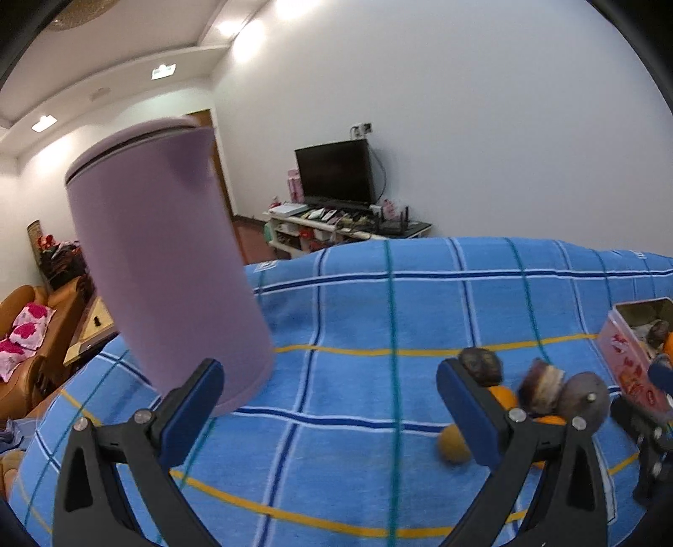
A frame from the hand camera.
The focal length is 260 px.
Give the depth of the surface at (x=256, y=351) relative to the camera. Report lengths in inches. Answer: That's 8.5 in.
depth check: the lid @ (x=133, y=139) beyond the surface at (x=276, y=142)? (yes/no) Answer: No.
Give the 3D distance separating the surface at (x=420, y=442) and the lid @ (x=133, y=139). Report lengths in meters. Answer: Best guess: 0.269 m.
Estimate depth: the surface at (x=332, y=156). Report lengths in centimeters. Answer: It's about 166.3 cm away.
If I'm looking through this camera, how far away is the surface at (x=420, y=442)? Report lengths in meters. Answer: About 0.148 m.
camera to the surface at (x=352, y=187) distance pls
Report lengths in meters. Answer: 1.671 m, roughly.
